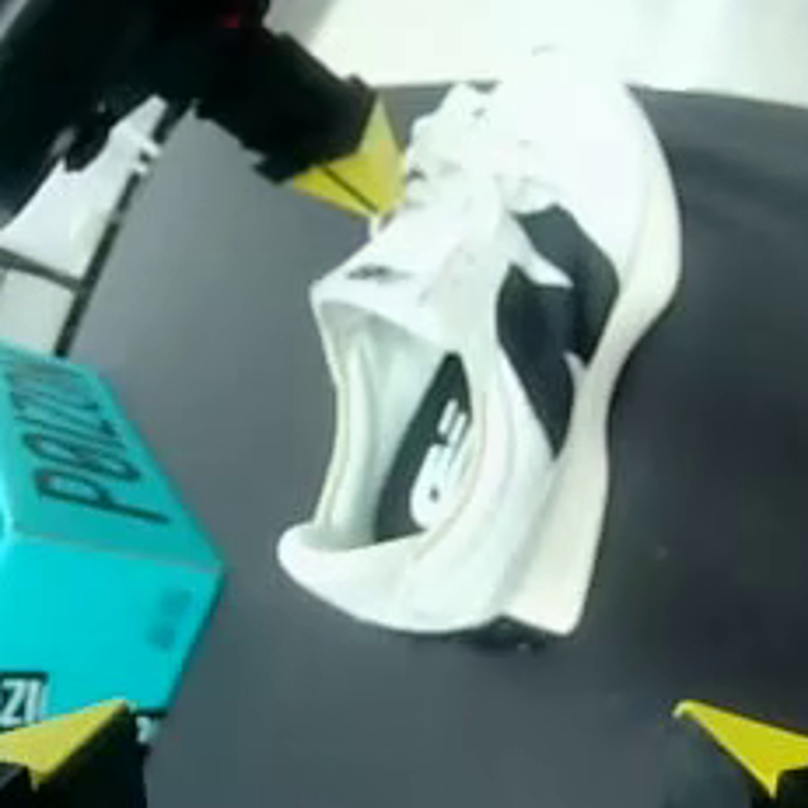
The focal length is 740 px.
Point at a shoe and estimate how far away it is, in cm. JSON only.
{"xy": [494, 306], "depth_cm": 26.9}
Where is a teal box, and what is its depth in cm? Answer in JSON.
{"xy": [61, 575], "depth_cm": 40.7}
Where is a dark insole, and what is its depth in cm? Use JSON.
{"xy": [424, 473], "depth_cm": 31.7}
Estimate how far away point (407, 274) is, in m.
0.278
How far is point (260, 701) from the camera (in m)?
0.435
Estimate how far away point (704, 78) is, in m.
1.178
